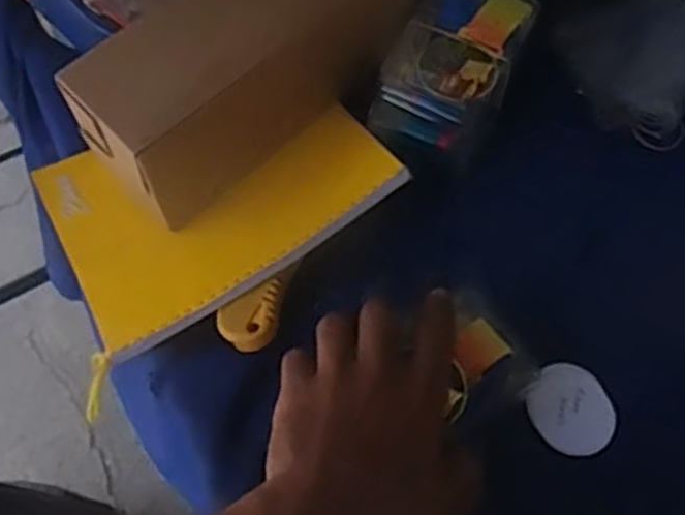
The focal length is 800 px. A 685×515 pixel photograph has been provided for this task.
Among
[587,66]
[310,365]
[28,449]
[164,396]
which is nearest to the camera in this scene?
[310,365]

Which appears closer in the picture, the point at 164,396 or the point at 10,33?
the point at 164,396

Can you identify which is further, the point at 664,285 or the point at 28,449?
the point at 28,449

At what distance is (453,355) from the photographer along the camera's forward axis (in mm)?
432

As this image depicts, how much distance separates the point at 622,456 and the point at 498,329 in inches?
3.79

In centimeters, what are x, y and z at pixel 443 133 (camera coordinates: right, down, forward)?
(6.3, -7.7, 49.8)

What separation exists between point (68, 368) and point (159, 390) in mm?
1051

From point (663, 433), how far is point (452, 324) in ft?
0.447

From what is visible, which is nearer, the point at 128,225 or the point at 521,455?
the point at 521,455

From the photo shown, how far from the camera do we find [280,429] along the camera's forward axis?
1.286 feet

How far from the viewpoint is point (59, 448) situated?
1413 mm

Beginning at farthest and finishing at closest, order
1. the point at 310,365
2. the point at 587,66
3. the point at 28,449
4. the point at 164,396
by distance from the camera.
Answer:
the point at 28,449
the point at 587,66
the point at 164,396
the point at 310,365

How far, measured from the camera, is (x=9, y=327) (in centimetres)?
145.5

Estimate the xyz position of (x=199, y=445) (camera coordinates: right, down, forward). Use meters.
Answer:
(-0.083, 0.109, 0.463)

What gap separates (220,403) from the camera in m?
0.458

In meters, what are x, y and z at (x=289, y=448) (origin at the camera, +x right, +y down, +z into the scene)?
(-0.025, 0.091, 0.380)

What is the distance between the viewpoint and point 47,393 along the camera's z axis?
1.437 metres

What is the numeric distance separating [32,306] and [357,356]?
120.9 centimetres

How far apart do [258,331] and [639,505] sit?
0.742 feet

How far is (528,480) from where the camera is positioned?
0.429 meters

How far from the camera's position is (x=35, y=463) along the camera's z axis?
55.23 inches

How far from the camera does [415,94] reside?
0.496 meters

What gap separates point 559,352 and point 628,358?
0.141 ft
